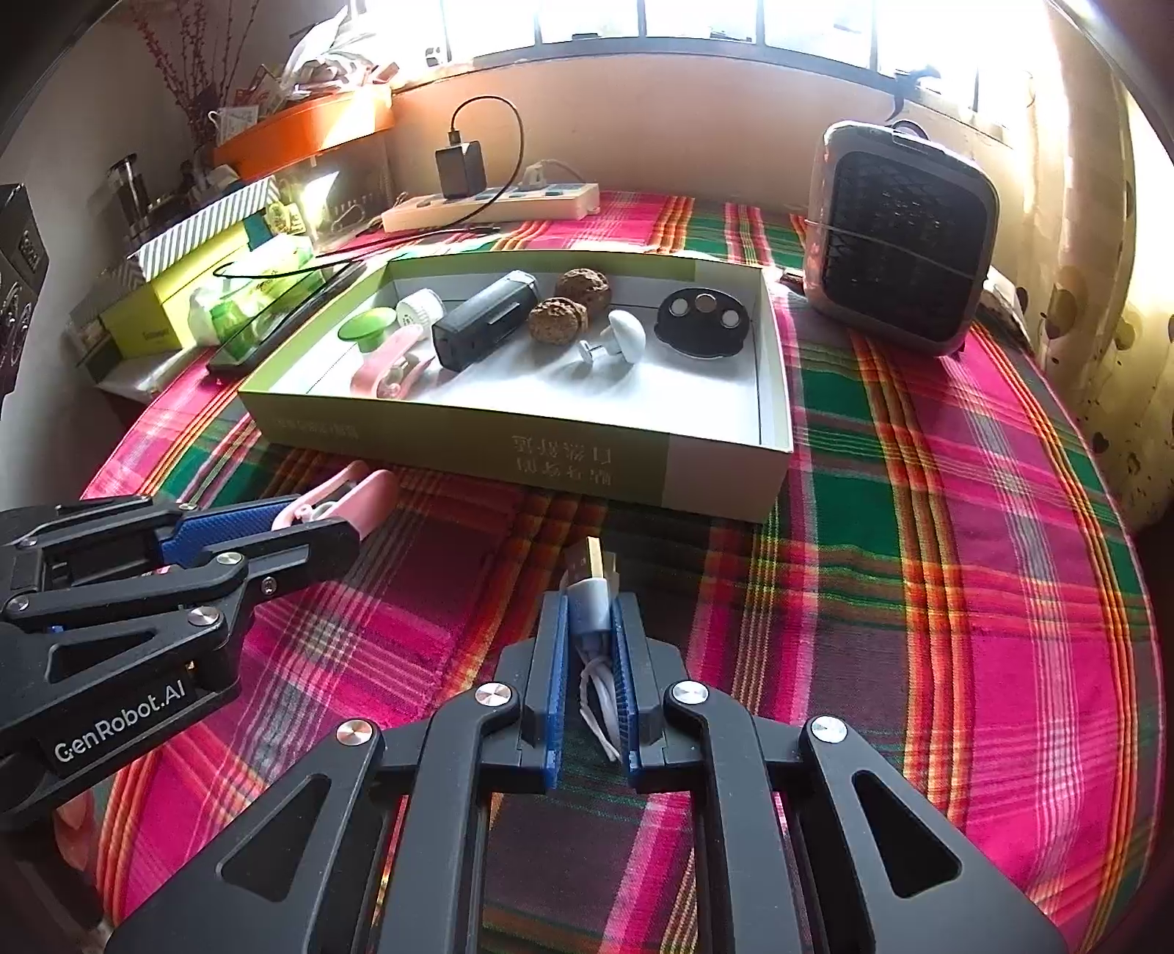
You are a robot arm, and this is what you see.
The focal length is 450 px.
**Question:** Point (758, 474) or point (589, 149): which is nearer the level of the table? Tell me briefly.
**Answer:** The one that's lower is point (758, 474).

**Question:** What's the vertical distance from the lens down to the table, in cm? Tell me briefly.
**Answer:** The camera is 12.6 cm above the table.

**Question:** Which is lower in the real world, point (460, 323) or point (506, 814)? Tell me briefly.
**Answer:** The one that's lower is point (506, 814).

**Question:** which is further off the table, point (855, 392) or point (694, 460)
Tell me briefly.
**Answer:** Of point (855, 392) and point (694, 460), point (694, 460) is higher.

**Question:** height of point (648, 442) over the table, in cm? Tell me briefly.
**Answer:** Relative to the table, the height of point (648, 442) is 3.2 cm.

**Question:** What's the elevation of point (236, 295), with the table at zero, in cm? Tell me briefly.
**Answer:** Relative to the table, the height of point (236, 295) is 3.7 cm.

